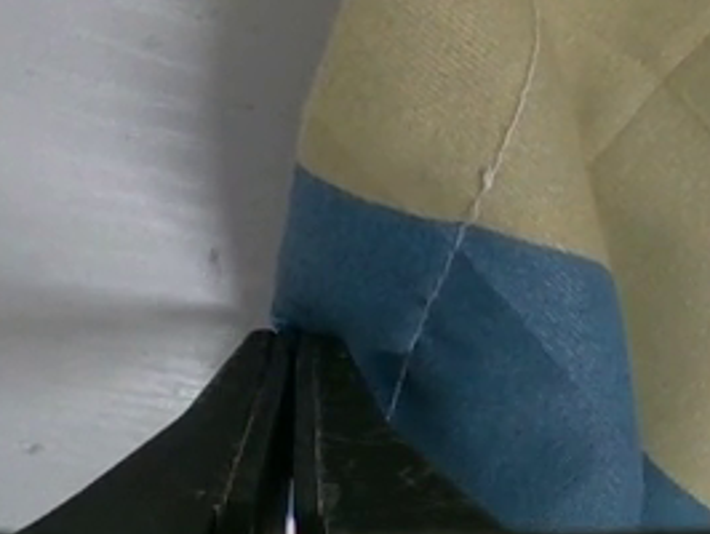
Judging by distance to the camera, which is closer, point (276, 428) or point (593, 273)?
point (276, 428)

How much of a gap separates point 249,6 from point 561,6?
0.136 feet

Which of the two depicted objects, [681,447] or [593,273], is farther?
[681,447]

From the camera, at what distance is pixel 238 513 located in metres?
0.086

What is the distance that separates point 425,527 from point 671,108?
8.8 centimetres

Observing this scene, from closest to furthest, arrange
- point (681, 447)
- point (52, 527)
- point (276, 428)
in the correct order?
point (52, 527), point (276, 428), point (681, 447)

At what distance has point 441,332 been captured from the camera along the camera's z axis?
5.37 inches

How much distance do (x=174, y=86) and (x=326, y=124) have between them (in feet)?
0.078

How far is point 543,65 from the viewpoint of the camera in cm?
13.5

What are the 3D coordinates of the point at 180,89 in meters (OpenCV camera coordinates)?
(-0.024, -0.024, 0.141)

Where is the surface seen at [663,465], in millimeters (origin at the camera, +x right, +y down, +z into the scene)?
(49, 32, 169)

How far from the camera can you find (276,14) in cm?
14.0

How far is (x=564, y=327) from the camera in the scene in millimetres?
140

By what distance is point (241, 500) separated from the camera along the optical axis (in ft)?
0.288

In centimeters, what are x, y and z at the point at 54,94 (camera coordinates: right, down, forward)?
(-4.0, -2.3, 13.8)

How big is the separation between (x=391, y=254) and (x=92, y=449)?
0.194 ft

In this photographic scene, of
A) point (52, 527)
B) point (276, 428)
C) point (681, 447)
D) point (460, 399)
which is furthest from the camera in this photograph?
point (681, 447)

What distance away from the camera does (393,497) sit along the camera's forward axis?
0.283ft

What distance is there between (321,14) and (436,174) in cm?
2.8

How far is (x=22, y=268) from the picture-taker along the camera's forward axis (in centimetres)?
14.6

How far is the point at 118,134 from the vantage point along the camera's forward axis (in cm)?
14.2

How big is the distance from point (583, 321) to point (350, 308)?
0.032 metres

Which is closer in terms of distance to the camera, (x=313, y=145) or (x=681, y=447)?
(x=313, y=145)
